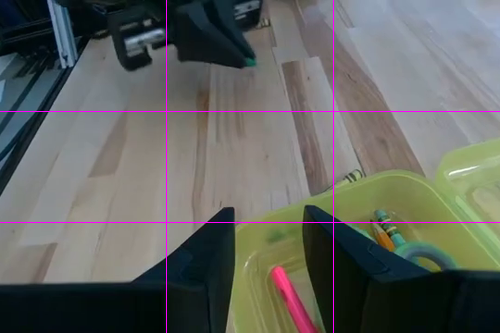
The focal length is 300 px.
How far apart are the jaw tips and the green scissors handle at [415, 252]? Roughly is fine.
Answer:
Something like 5 inches.
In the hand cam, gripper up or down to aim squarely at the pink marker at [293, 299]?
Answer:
Needs to go down.
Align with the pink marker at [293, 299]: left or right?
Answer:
right
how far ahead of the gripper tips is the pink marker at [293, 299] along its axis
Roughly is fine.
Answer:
2 inches from the fingertips.
